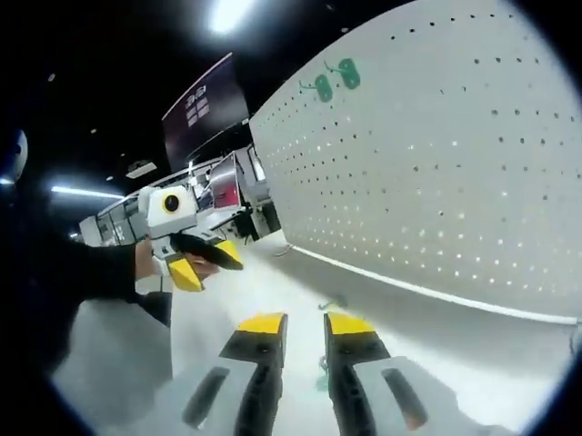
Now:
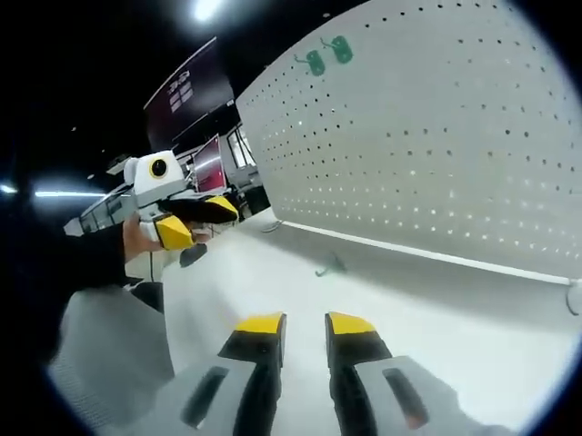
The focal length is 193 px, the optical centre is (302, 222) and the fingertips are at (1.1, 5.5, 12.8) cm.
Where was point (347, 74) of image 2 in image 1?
[355, 101]
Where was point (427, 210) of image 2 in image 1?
[435, 250]
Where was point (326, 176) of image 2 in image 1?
[334, 207]
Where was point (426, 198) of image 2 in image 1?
[434, 238]
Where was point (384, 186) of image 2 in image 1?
[392, 223]
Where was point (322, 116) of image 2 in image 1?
[330, 145]
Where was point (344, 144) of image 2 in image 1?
[352, 176]
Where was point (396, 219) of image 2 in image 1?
[403, 257]
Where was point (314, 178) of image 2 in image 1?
[322, 208]
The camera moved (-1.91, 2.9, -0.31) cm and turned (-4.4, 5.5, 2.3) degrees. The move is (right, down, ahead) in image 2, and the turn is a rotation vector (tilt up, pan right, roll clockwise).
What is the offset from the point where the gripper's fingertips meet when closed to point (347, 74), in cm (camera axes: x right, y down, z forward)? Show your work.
Same point in image 1: (355, 101)
Lens distortion: too large to triangulate
Depth ≈ 19.6 cm
Right of the camera ≈ 6.0 cm
Down from the camera ≈ -19.8 cm
Offset = (right, down, depth) − fingertips = (6.0, -19.8, 19.6) − (1.1, 5.5, 12.8) = (4.9, -25.3, 6.8) cm
Between the fingers? no
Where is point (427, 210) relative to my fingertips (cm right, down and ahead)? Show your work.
Same point in image 1: (435, 250)
Lens distortion: too large to triangulate
Depth ≈ 21.4 cm
Right of the camera ≈ 16.4 cm
Down from the camera ≈ -1.7 cm
Offset = (right, down, depth) − fingertips = (16.4, -1.7, 21.4) − (1.1, 5.5, 12.8) = (15.3, -7.2, 8.6) cm
Between the fingers? no
